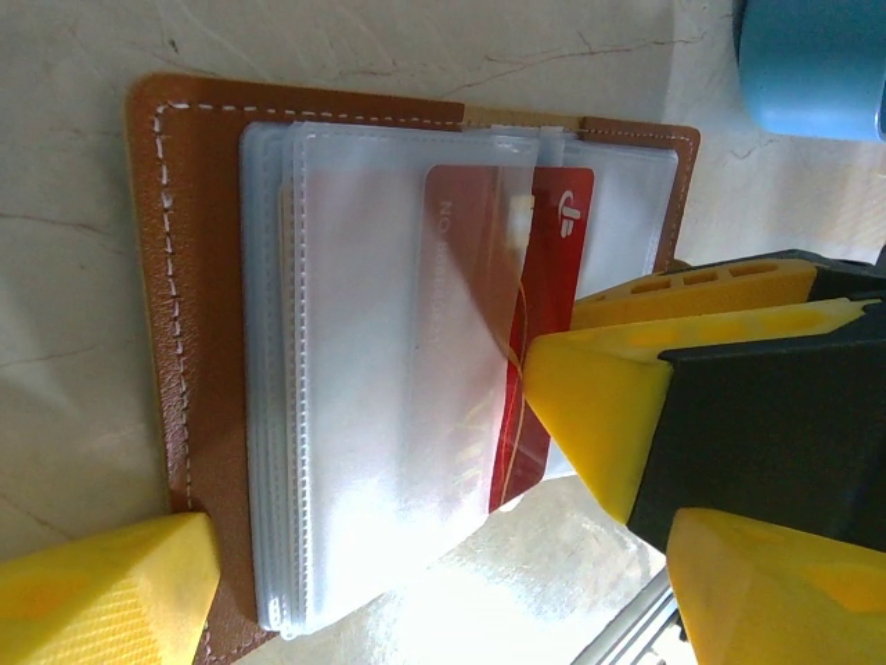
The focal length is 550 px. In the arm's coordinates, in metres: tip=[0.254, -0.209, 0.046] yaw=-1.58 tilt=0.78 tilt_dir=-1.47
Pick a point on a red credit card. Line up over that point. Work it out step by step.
Red credit card: pixel (561, 190)
Going straight down, the gripper lands at: (374, 493)
Offset right in the picture: about 0.054 m
Offset up in the picture: about 0.051 m
Picture right, in the arm's axes = (cos(yaw), sin(yaw)) = (cos(-1.58), sin(-1.58)) = (-0.009, -1.000)
Picture up, in the arm's axes = (-sin(yaw), cos(yaw)) = (1.000, -0.009)
Move = offset right * picture right + offset up * picture up = 0.054 * (-0.009, -1.000) + 0.051 * (1.000, -0.009) = (0.051, -0.054) m
New position = tip + move = (0.254, -0.209) + (0.051, -0.054) = (0.305, -0.263) m
Length of the move = sqrt(0.051^2 + (-0.054)^2) = 0.074 m
Lined up before the move (within 0.02 m)? 0.074 >= 0.02, so no
